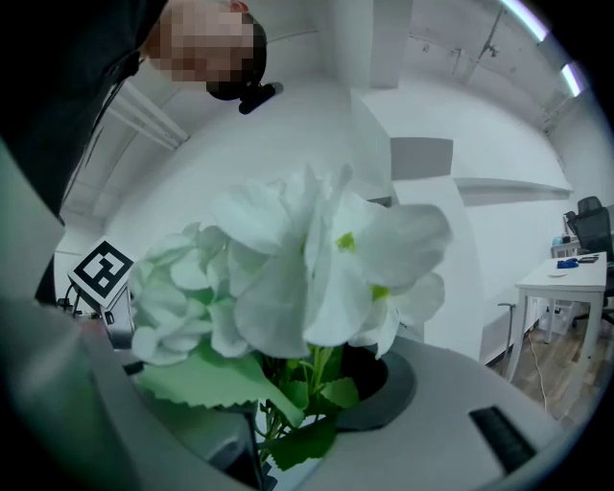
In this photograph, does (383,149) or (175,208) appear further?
(175,208)

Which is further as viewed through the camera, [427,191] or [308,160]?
[308,160]

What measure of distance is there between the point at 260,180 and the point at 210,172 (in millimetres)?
517

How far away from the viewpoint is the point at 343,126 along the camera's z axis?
796mm

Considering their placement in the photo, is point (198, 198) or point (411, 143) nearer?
point (411, 143)

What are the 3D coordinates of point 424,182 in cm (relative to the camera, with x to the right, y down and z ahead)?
(62.5, -35.6, 59.2)

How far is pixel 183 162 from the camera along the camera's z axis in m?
1.07

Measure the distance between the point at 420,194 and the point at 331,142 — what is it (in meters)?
0.61

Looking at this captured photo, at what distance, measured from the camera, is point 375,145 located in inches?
25.53

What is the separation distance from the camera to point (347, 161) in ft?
2.47

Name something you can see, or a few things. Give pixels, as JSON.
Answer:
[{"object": "blooms", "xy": [307, 268]}]

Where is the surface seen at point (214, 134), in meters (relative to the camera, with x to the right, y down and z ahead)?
(-0.872, -1.116, 1.037)

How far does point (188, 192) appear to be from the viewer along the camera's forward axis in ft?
3.20

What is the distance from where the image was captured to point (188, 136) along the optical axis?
1.16 meters

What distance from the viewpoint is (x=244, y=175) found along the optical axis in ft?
2.87

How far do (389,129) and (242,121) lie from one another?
1235 mm

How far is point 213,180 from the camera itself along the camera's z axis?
0.93 m

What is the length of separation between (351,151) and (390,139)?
0.956 ft
